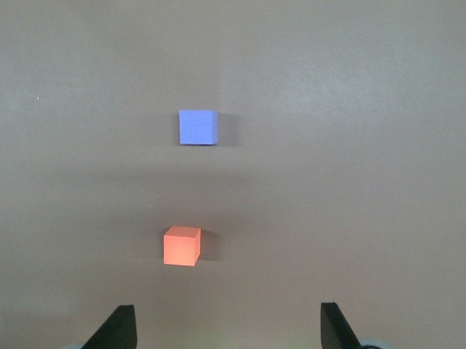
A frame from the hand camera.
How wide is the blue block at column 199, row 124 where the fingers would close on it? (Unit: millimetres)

67 mm

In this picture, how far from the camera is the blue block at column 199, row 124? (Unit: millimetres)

561 mm

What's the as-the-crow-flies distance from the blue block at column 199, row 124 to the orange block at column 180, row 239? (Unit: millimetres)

225 mm

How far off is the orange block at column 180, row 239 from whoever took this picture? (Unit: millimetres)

615 mm

